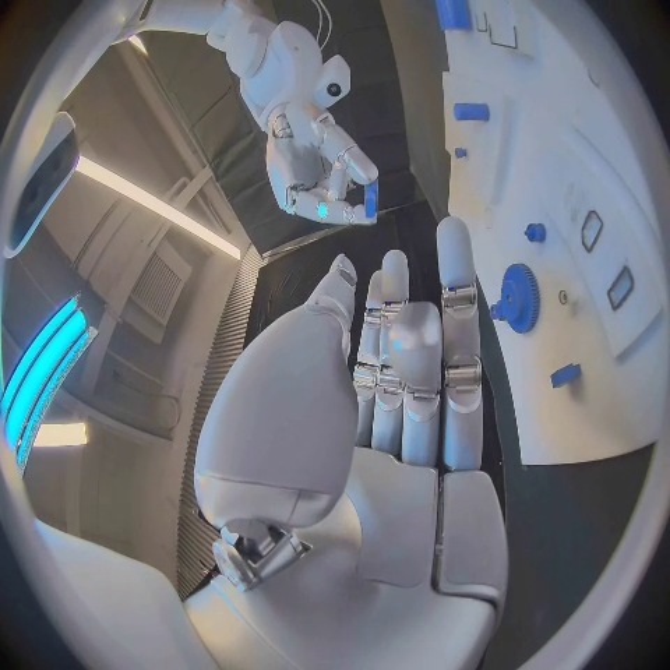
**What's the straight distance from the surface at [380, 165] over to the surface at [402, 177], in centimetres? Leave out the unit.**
16.7

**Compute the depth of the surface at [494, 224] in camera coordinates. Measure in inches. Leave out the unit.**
6.8

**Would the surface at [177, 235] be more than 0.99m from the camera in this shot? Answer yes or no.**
Yes

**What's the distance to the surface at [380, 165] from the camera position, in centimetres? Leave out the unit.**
93.8

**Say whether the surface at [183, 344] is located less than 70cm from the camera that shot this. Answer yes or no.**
No

